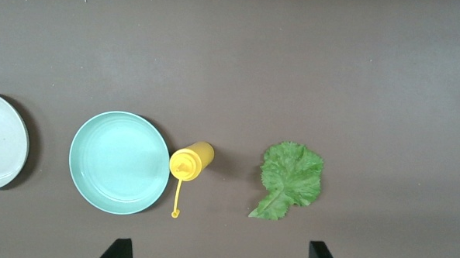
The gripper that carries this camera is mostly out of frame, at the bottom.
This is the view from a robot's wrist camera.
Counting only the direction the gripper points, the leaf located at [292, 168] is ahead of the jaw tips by 15.3 in.
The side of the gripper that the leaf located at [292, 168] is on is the right.
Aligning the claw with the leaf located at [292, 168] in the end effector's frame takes 4.1 in to the right and 1.6 in down.
